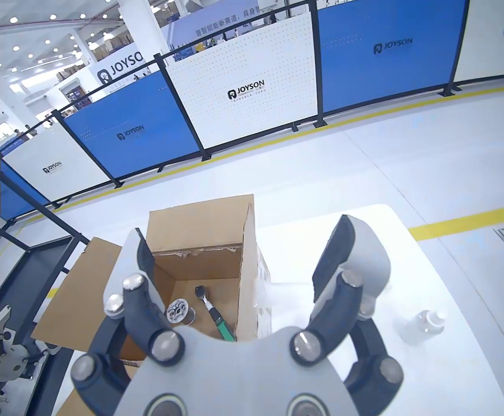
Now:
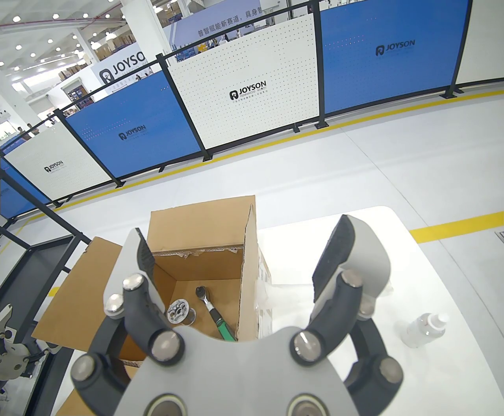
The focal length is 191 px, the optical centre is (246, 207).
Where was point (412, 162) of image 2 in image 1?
[410, 160]
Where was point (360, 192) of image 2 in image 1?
[358, 190]
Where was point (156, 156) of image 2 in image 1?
[155, 156]
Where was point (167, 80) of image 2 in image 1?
[165, 80]
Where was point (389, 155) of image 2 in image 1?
[387, 153]
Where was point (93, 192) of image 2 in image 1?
[92, 193]
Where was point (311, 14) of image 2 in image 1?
[308, 13]
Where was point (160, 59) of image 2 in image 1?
[157, 59]
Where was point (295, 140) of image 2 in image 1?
[294, 139]
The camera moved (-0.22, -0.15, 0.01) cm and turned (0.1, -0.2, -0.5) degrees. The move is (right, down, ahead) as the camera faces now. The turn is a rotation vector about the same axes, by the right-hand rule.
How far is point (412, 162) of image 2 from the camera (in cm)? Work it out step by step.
Same point in image 1: (410, 160)
Lens distortion: too large to triangulate
Estimated depth ~ 142.4 cm
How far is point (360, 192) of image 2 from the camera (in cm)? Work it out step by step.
Same point in image 1: (358, 190)
Lens distortion: small
Corrected for the turn = (358, 190) rotated by (-0.1, 0.2, 0.5) degrees = (359, 191)
Disparity in x = 359 - 360 = -1 px, too small to triangulate
Estimated depth ~ 138.6 cm
